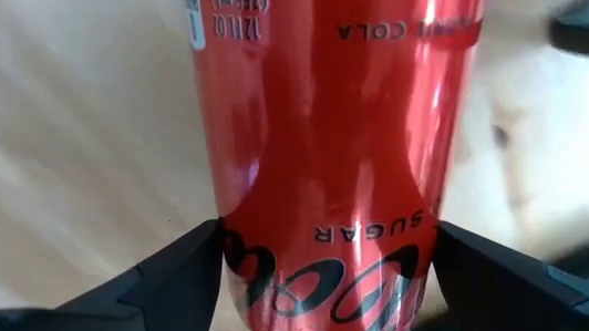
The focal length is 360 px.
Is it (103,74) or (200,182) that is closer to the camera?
(103,74)

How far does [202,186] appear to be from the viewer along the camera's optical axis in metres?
0.138

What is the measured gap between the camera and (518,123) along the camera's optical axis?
0.461 ft

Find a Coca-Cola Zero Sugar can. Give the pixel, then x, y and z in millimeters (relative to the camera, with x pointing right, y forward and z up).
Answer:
(327,140), at (6, 67, 5)

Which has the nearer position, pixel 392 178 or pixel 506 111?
pixel 392 178

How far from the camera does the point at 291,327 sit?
0.086 metres

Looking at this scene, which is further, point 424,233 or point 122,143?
point 122,143

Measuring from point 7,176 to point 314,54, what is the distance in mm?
126

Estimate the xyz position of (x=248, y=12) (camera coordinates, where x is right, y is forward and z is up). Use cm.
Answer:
(-0.8, 6.2, 2.6)

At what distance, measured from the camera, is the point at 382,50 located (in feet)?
0.198

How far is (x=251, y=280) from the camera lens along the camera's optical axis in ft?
0.287

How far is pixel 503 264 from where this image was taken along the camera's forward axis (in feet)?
0.242

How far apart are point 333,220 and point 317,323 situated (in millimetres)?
28

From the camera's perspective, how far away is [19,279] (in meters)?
0.148

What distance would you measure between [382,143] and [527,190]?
0.414 feet

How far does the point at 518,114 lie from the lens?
13.9cm

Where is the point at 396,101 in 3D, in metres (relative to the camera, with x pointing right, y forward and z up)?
(0.019, 0.065, 0.012)
